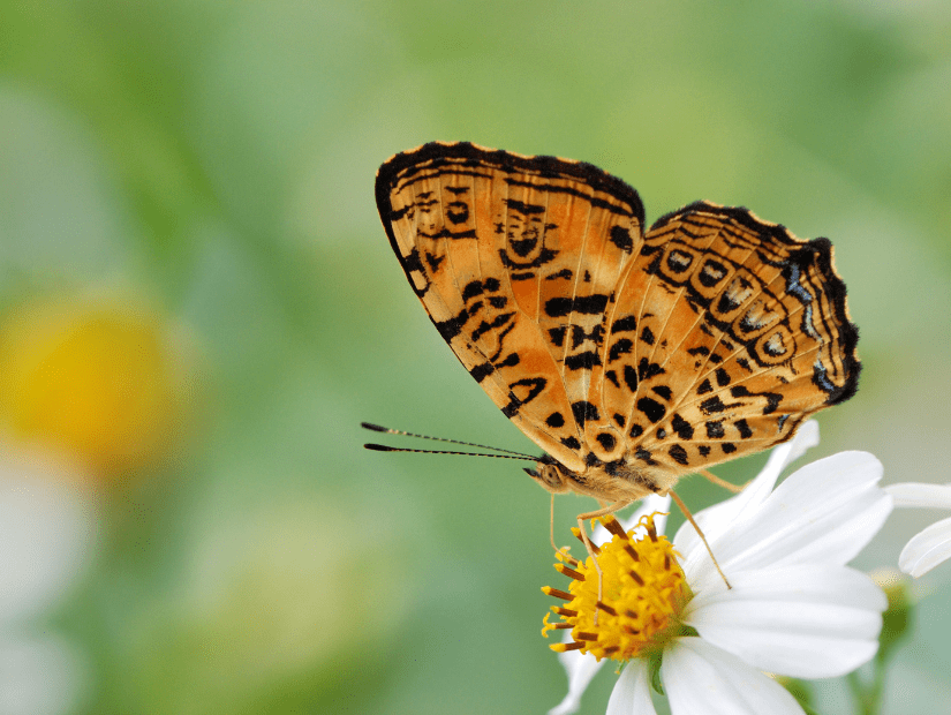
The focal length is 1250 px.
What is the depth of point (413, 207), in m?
0.083
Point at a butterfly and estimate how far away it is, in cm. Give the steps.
Position in the image: (618, 315)
Endpoints: (379, 211), (839, 401)
Span in the image = sqrt((839 - 379)^2 + (401 - 211)^2) = 498 px
Real span ≈ 3.2 cm
Distance from the camera = focal length * real span / span in the image = 1250 * 3.2 / 498 = 8.0 cm
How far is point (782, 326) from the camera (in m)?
0.077
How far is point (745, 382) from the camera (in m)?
0.078
